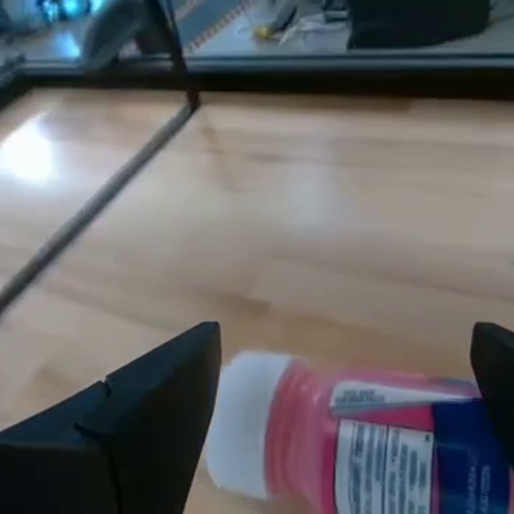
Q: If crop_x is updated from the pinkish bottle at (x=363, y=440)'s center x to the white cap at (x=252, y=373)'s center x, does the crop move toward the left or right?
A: Left.
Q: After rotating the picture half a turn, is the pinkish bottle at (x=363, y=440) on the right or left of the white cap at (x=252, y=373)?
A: Left.
